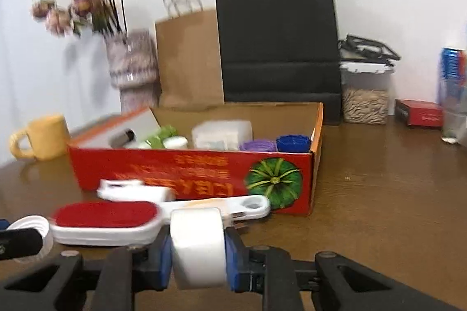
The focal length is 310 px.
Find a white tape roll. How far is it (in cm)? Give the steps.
Pixel: (196, 229)
Opposite edges: (195, 208), (200, 288)
Span in the image = √((200 − 195)² + (288 − 208)²) = 80 px
Physical span ≈ 3.6 cm
Distance = focal length × physical span ÷ span in the image = 310 × 3.6 ÷ 80 = 13.9 cm
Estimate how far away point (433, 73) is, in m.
0.51
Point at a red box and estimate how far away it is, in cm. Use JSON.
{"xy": [196, 173], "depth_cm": 33.2}
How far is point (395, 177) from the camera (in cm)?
34.2
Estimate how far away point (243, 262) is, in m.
0.10
